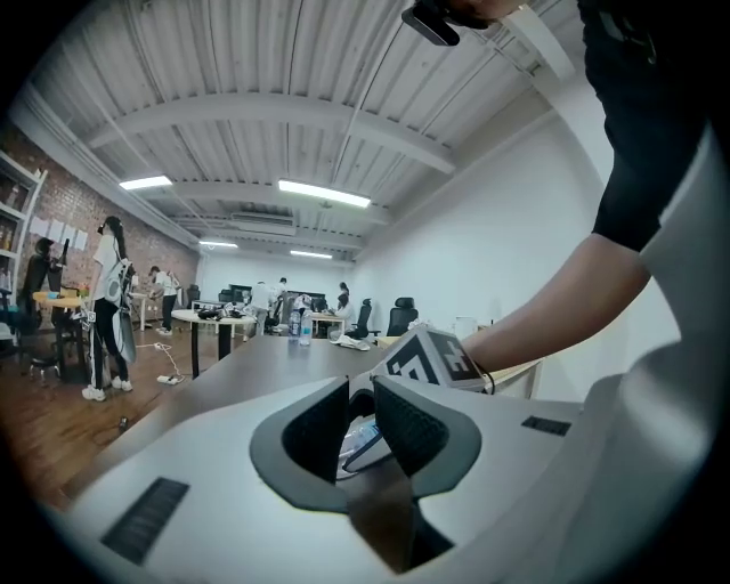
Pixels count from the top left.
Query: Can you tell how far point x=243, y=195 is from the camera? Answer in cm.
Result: 246.8 centimeters
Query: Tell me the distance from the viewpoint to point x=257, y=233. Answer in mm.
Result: 4146 millimeters
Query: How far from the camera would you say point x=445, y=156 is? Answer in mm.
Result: 1669 millimeters
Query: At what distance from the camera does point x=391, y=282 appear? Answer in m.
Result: 3.482 meters
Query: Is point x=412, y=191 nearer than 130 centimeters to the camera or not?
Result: No
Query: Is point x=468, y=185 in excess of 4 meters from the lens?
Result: No
